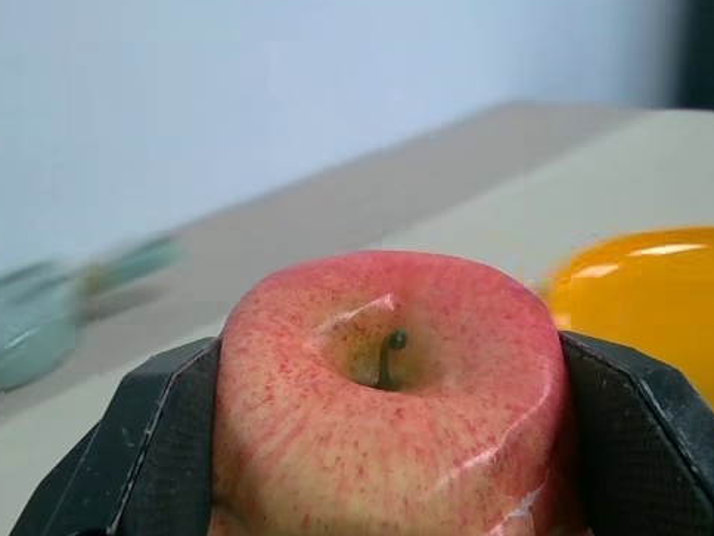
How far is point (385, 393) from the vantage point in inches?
3.35

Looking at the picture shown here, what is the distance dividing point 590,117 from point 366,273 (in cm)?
75.6

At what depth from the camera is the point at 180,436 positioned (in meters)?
0.073

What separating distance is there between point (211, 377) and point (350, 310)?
0.028 meters

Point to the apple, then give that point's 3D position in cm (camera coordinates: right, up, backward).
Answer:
(388, 436), at (0.4, -2.2, -7.4)

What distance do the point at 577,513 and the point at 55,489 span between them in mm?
68

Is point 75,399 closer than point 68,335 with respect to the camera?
Yes

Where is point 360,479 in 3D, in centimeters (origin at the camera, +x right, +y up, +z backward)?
(0.0, -2.6, -7.0)

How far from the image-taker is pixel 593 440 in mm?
79

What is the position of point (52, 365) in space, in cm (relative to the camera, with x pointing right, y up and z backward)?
(-19.7, -6.3, -36.5)

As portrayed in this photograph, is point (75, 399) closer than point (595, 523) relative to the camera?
No

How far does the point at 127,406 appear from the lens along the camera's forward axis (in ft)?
0.226

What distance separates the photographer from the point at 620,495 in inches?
2.84

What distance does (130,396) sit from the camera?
0.233 ft

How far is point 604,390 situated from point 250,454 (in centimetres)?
4.8

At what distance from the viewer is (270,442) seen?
0.248 ft

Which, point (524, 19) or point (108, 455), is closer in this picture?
point (108, 455)

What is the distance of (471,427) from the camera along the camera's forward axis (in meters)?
0.076
